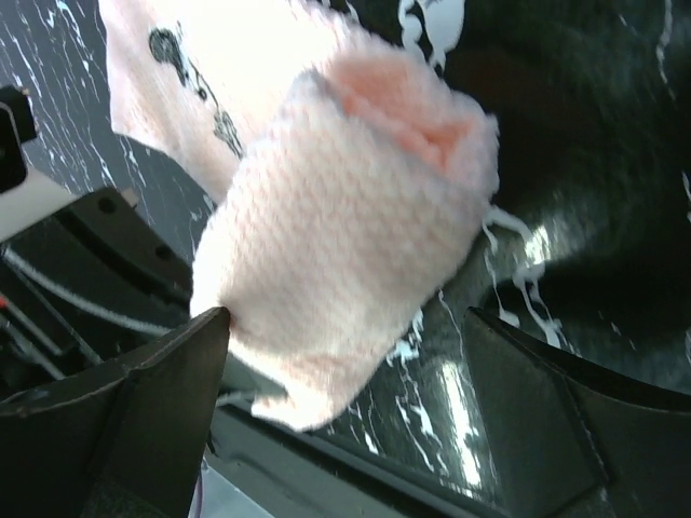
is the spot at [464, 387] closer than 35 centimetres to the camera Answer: yes
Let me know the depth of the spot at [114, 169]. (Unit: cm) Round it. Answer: ~34 centimetres
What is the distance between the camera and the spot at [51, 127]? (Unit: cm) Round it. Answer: ~41 centimetres
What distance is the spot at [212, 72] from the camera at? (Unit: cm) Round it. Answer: ~20 centimetres
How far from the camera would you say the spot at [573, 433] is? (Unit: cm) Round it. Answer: ~8 centimetres
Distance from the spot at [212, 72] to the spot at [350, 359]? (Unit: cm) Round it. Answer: ~15 centimetres
